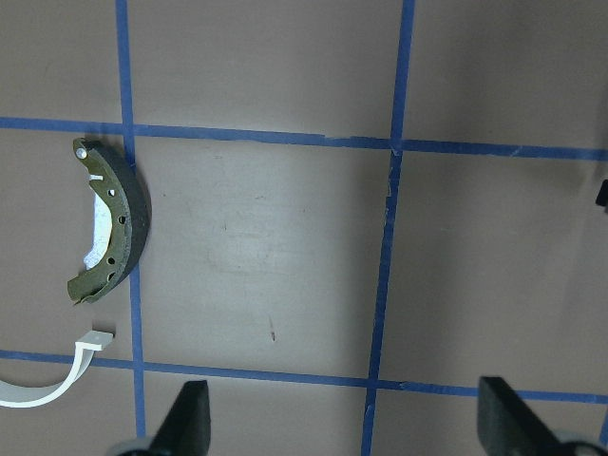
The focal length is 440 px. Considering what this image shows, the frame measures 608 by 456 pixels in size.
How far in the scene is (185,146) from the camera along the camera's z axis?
0.396 m

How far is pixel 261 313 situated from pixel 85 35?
0.293 meters

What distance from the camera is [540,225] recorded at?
15.62 inches

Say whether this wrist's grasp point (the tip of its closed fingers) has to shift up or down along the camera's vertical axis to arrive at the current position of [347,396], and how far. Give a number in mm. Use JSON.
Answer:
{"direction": "down", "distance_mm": 113}

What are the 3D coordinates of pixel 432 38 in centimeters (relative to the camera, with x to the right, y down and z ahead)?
(10.4, -15.8, 36.3)

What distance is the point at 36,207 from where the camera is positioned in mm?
419

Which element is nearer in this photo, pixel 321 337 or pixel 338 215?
pixel 338 215

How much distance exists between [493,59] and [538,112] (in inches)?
2.34

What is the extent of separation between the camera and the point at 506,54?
0.363 meters

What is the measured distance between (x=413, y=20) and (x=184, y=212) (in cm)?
25.9

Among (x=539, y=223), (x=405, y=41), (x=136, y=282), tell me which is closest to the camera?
(x=405, y=41)

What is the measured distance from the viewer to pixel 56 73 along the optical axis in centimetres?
38.7

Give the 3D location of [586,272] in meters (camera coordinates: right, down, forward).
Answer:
(0.258, 0.039, 0.405)

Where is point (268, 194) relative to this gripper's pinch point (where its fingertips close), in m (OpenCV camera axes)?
(-0.047, -0.090, 0.243)

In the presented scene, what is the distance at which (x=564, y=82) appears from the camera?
36.5 cm

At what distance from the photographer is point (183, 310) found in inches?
17.19

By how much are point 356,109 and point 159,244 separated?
0.729 feet

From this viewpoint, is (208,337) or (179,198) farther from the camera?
(208,337)

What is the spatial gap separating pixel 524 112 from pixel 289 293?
0.263 m

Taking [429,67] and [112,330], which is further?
[112,330]

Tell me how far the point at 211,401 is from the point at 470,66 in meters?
0.405

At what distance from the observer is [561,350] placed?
0.425m

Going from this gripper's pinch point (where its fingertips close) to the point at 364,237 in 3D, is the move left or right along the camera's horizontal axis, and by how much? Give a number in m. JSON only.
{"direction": "right", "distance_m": 0.041}

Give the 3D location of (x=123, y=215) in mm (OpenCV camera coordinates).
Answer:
(-165, -13, 399)

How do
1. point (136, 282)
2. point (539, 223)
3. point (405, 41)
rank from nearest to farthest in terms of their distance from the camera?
1. point (405, 41)
2. point (539, 223)
3. point (136, 282)

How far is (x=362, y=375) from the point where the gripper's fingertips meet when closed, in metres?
0.301

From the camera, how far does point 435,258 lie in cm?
41.0
